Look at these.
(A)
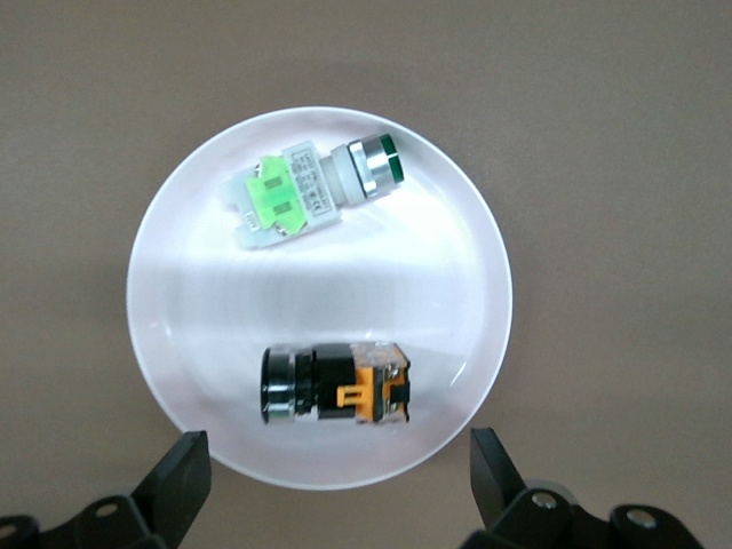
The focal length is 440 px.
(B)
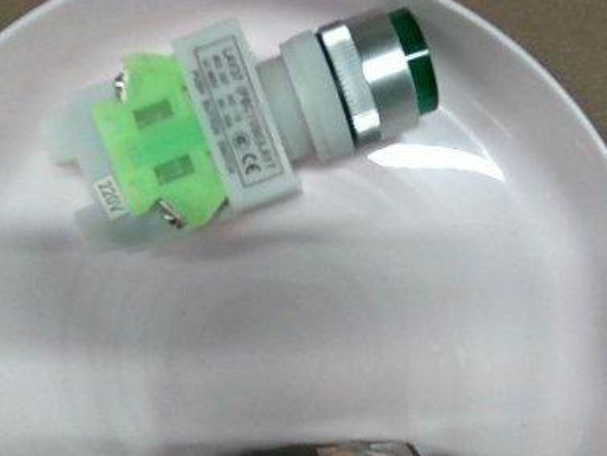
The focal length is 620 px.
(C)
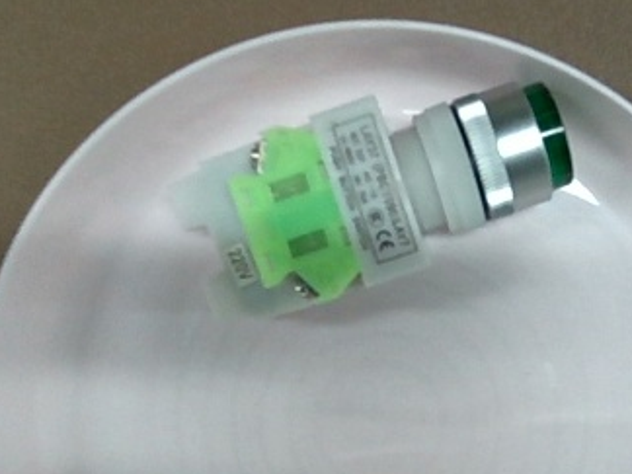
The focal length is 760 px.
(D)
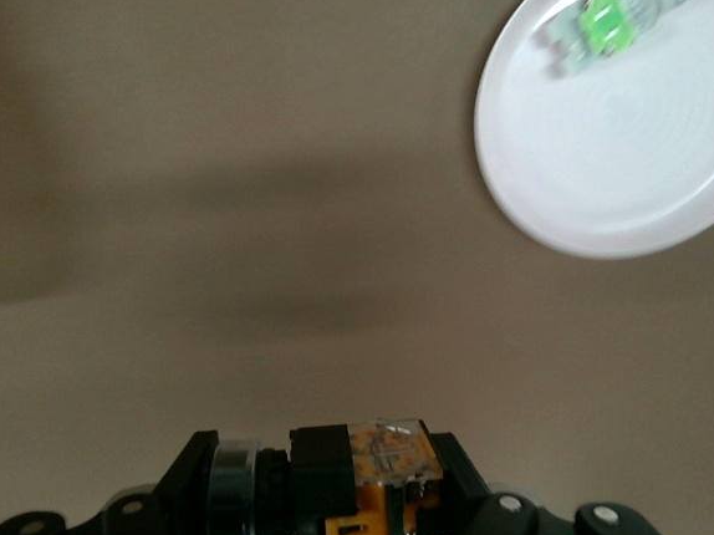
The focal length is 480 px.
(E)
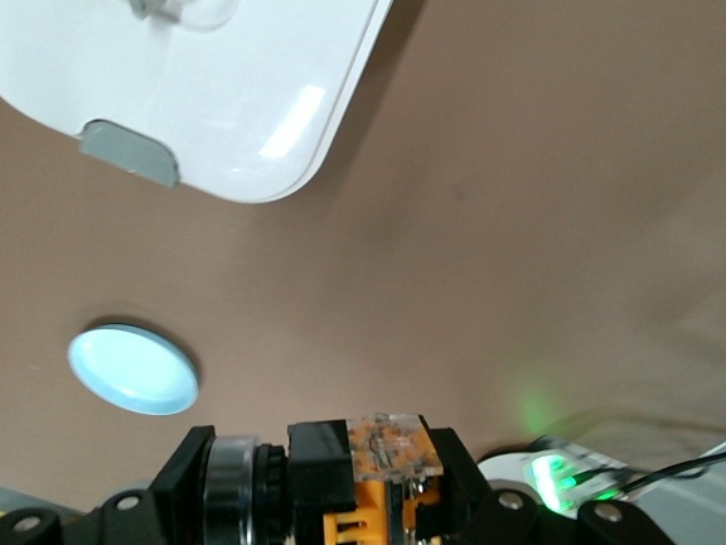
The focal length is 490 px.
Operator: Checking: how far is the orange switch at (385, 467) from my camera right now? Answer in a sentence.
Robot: The camera is separated from the orange switch at (385, 467) by 13.0 cm.
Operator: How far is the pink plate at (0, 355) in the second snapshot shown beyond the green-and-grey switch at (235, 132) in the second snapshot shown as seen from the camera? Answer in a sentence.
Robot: Relative to the green-and-grey switch at (235, 132) in the second snapshot shown, the pink plate at (0, 355) in the second snapshot shown is further back by 3.2 cm.
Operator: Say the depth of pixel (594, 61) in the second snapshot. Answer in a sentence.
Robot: The photo places pixel (594, 61) in the second snapshot at a depth of 15.0 cm.
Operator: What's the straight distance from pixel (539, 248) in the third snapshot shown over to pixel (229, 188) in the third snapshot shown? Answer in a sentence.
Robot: The estimated distance from pixel (229, 188) in the third snapshot shown to pixel (539, 248) in the third snapshot shown is 7.2 cm.
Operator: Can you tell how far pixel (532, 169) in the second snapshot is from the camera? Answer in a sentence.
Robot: From the lens, pixel (532, 169) in the second snapshot is about 14.3 cm away.
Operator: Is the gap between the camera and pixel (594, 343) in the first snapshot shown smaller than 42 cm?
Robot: yes
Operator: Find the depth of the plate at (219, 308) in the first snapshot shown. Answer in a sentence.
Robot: Along the camera's viewing axis, the plate at (219, 308) in the first snapshot shown is 22.8 cm out.
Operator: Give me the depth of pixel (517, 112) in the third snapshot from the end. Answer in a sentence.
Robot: The distance between the lens and pixel (517, 112) in the third snapshot from the end is 15.1 cm.
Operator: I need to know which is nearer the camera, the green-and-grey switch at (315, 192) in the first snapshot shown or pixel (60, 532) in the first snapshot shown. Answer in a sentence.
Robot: Between the green-and-grey switch at (315, 192) in the first snapshot shown and pixel (60, 532) in the first snapshot shown, the one more in the foreground is pixel (60, 532) in the first snapshot shown.
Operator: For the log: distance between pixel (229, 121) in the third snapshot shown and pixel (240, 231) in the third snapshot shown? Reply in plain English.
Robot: Straight-line distance, pixel (229, 121) in the third snapshot shown to pixel (240, 231) in the third snapshot shown: 2.8 cm.
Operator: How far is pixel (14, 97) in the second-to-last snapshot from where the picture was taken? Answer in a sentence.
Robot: Pixel (14, 97) in the second-to-last snapshot lies at roughly 33.6 cm from the camera.
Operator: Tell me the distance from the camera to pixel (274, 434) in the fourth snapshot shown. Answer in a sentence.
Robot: The distance from the camera to pixel (274, 434) in the fourth snapshot shown is 42.0 cm.
